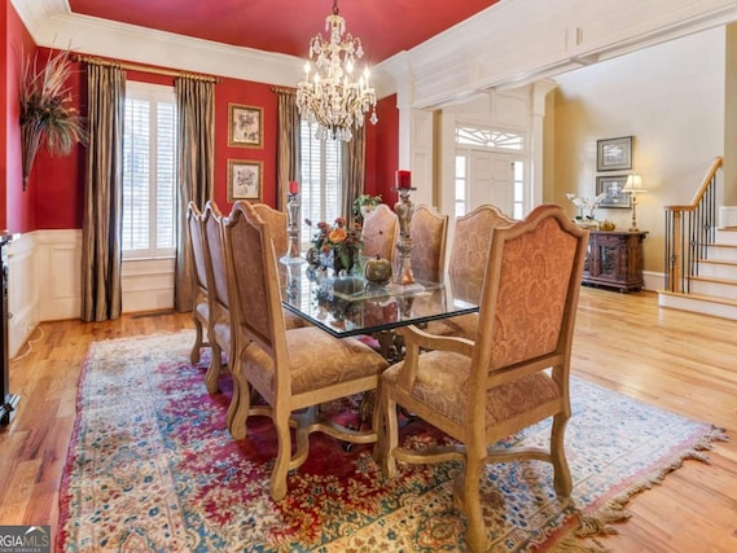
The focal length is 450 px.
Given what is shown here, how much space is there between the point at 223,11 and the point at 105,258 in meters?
2.73

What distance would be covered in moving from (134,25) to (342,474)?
16.0ft

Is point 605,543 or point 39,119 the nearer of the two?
point 605,543

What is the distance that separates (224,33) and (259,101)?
884 mm

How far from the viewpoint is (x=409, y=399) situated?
5.84 ft

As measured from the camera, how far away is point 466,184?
266 inches

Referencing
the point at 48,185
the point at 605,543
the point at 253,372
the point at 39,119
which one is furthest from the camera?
the point at 48,185

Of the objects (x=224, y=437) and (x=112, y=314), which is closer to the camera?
(x=224, y=437)

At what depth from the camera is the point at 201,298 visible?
3302 mm

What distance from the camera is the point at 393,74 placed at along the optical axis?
574cm

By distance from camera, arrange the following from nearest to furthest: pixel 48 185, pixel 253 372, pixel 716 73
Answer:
pixel 253 372
pixel 48 185
pixel 716 73

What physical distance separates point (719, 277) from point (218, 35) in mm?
6439

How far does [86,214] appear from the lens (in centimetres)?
464

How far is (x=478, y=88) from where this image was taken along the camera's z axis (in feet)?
14.8

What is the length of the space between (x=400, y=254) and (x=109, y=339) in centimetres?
305

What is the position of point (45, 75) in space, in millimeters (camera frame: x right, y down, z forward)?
(-2833, -1766, 4017)

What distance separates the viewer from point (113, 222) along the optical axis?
478 cm

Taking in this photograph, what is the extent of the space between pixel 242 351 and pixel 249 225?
699 mm

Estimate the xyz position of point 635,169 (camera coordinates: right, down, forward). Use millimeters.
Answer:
(4109, -1653, 6738)

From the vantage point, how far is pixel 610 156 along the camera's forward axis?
23.0ft

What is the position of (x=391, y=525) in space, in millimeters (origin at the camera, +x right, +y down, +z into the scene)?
(88, 920, 1647)

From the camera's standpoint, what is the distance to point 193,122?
5052mm

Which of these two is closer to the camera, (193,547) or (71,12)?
(193,547)
